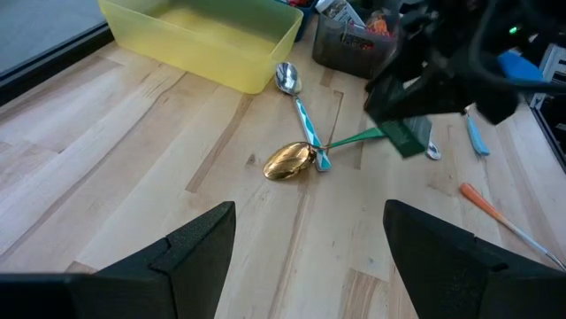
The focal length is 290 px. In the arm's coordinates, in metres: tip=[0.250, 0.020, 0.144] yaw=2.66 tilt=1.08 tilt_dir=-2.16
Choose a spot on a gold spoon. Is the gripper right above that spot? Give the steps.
Gold spoon: pixel (290, 161)
Spot straight below the gripper: (260, 316)
Offset right in the image: about 0.023 m
Offset up in the image: about 0.155 m
Image right, in the arm's axes = (cos(yaw), sin(yaw)) = (cos(2.66), sin(2.66)) = (-0.886, 0.463)
Image up, in the arm's axes = (-sin(yaw), cos(yaw)) = (-0.463, -0.886)
Move = offset right * image right + offset up * image up = 0.023 * (-0.886, 0.463) + 0.155 * (-0.463, -0.886) = (-0.092, -0.127) m
New position = tip + move = (0.250, 0.020) + (-0.092, -0.127) = (0.158, -0.107) m
Length of the move = sqrt((-0.092)^2 + (-0.127)^2) = 0.157 m
Lined up (within 0.02 m)? 0.157 >= 0.02, so no
